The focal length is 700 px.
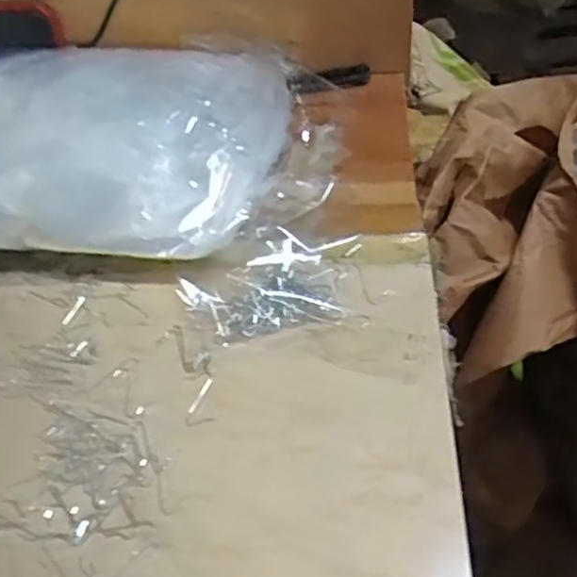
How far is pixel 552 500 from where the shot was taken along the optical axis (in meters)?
0.81

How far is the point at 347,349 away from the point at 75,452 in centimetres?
16.4

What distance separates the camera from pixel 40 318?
45.9 cm

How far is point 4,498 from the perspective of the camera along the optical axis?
14.71 inches

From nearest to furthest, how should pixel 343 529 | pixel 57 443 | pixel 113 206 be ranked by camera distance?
1. pixel 343 529
2. pixel 57 443
3. pixel 113 206

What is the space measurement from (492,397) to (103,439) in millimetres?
419

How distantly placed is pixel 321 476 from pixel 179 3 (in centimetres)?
39.7

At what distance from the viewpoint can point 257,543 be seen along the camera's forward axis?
34.8cm

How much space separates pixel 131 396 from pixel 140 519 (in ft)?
0.25

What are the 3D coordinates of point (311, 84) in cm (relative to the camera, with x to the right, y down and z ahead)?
(1.9, -16.9, 58.5)

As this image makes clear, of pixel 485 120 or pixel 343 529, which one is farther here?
pixel 485 120

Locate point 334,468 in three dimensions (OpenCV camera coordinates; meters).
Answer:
(0.024, 0.096, 0.373)

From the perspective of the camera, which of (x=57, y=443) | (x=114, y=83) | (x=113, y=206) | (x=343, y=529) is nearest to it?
(x=343, y=529)

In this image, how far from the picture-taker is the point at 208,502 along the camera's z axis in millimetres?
364

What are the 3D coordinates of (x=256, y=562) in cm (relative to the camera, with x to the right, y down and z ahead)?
(-1.5, 13.3, 34.2)

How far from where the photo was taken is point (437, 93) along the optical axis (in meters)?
0.75

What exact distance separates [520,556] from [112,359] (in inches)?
25.50

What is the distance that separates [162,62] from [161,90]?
0.04 metres

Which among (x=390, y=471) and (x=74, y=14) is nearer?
(x=390, y=471)

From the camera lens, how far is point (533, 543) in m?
0.86

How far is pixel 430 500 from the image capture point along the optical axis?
0.35 metres

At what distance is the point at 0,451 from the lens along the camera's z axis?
39.4 cm
